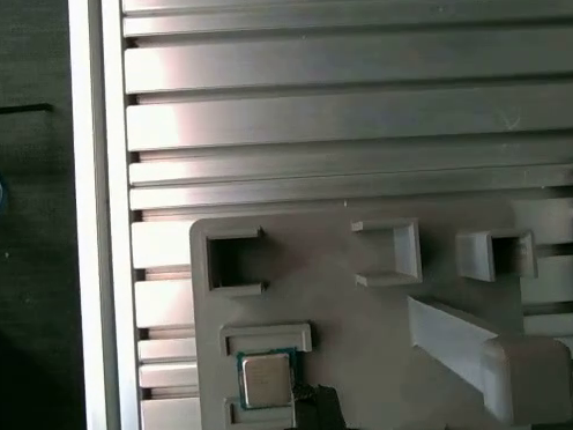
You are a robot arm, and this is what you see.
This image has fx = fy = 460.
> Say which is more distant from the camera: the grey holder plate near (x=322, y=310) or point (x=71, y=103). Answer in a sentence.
Depth comparison of the grey holder plate near (x=322, y=310) and point (x=71, y=103): the farther is point (x=71, y=103).
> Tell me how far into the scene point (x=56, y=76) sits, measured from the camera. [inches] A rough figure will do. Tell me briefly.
The camera is separated from point (x=56, y=76) by 47 in.
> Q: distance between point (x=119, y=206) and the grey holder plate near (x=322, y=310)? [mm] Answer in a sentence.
The actual distance between point (x=119, y=206) and the grey holder plate near (x=322, y=310) is close to 154 mm.
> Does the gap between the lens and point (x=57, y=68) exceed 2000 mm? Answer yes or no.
no
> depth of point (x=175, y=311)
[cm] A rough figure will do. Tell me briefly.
The distance from the camera to point (x=175, y=311) is 31 cm.
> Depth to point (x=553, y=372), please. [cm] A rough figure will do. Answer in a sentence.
The estimated depth of point (x=553, y=372) from the camera is 16 cm.
